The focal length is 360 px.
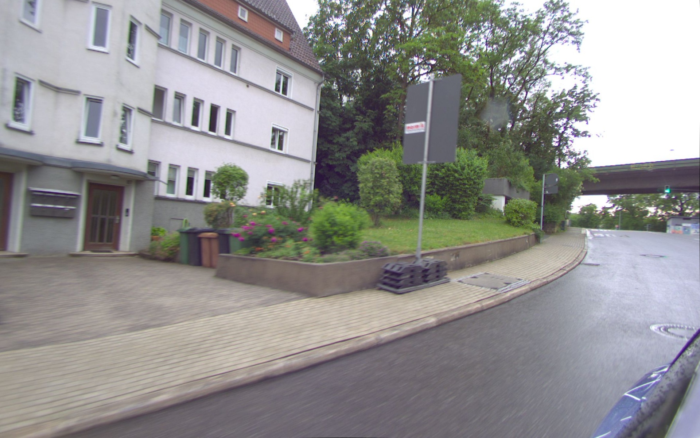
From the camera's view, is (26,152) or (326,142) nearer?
(26,152)

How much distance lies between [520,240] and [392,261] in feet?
26.8

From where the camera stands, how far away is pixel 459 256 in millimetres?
9107

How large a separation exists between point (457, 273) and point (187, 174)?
12.3 meters

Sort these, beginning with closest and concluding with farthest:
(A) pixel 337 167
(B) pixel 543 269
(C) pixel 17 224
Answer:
(B) pixel 543 269 → (C) pixel 17 224 → (A) pixel 337 167

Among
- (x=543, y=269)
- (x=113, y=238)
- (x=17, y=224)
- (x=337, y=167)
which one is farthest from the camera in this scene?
(x=337, y=167)

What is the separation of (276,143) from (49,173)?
404 inches

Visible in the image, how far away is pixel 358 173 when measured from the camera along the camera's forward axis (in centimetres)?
1284

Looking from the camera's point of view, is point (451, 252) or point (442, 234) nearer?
point (451, 252)

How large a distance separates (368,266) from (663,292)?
19.7 ft

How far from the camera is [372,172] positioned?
12706 millimetres

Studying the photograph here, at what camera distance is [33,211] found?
10482mm

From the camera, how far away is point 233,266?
7702mm

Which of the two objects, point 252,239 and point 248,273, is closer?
point 248,273

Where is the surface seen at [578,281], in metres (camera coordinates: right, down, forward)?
(5.60, 1.55, 8.67)

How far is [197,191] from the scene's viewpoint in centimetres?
1593

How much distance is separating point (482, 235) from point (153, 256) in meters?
10.6

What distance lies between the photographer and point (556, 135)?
38.7 metres

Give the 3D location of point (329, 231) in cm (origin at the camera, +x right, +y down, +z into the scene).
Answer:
(-33, 34, 747)

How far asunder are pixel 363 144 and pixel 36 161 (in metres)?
16.3

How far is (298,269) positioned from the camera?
21.1 feet

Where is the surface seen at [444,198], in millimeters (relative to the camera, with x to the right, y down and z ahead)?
(4649, -737, 17002)

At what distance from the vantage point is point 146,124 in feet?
44.5
